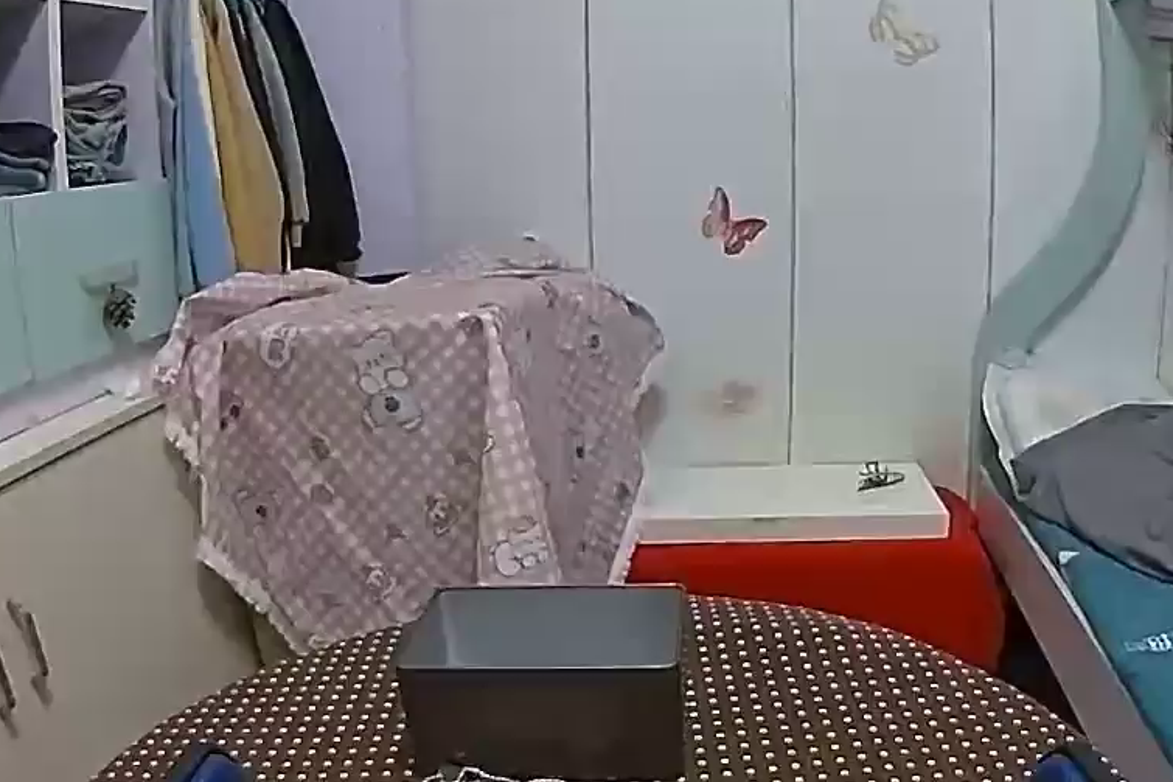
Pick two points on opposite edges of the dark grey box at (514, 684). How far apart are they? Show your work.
Real span: about 13.9 cm
Endpoints: (400, 684), (682, 684)
Span in the image = 682 - 400 = 282 px
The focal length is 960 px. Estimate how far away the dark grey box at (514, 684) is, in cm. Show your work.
Depth = focal length * real span / span in the image = 960 * 13.9 / 282 = 47.3 cm
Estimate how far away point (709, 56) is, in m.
1.695
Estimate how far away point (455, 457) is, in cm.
120.8
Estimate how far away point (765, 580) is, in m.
1.641
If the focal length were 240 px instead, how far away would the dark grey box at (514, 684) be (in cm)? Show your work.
Depth = focal length * real span / span in the image = 240 * 13.9 / 282 = 11.8 cm
